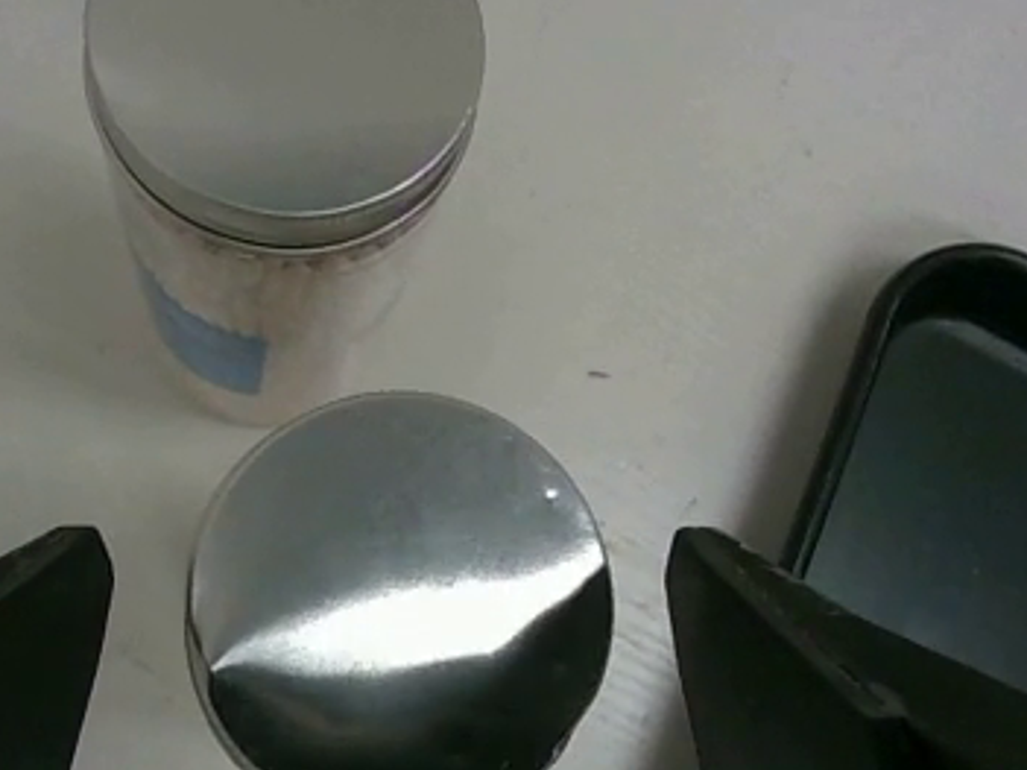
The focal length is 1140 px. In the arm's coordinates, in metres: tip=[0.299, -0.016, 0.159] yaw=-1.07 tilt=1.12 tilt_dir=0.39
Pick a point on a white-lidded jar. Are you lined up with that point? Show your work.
White-lidded jar: pixel (282, 16)
Spot straight below the gripper: (383, 556)
Error right in the image ≈ -0.015 m
Error up in the image ≈ 0.075 m
Image right, in the arm's axes = (cos(yaw), sin(yaw)) = (cos(-1.07), sin(-1.07)) = (0.480, -0.877)
Image up, in the arm's axes = (-sin(yaw), cos(yaw)) = (0.877, 0.480)
Move = error right · image right + error up · image up = -0.015 · (0.480, -0.877) + 0.075 · (0.877, 0.480) = (0.059, 0.049) m
New position = tip + move = (0.299, -0.016) + (0.059, 0.049) = (0.358, 0.033) m
Distance to move = √(0.059² + 0.049²) = 0.077 m
Lined up (within 0.02 m)? 0.077 ≥ 0.02, so no
